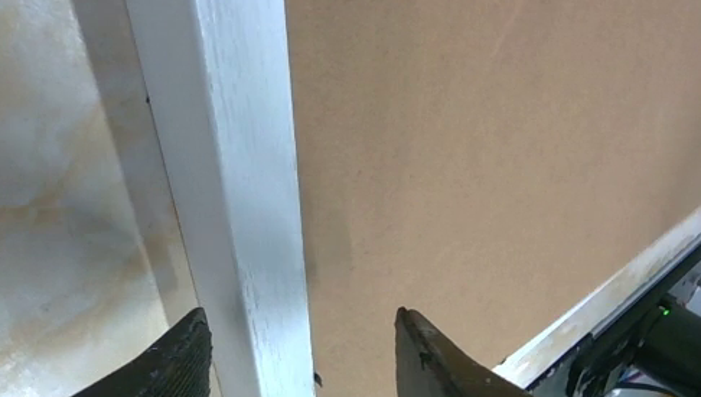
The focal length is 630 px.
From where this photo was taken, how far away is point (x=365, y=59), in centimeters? 15.0
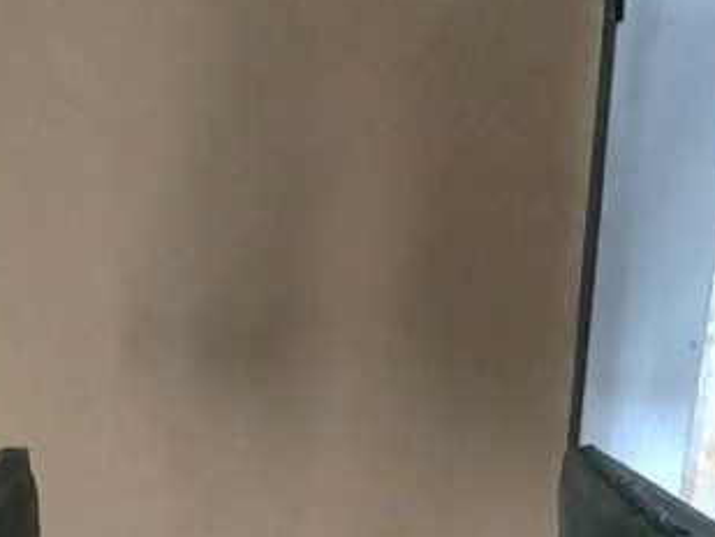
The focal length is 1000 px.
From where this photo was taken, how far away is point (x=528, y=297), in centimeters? 17.8
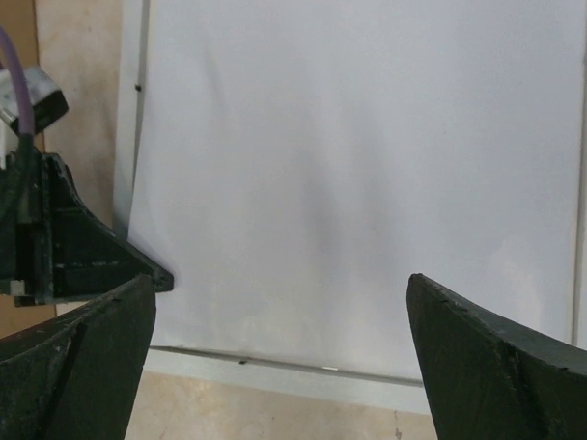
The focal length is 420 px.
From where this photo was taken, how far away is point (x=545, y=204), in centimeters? 27.3
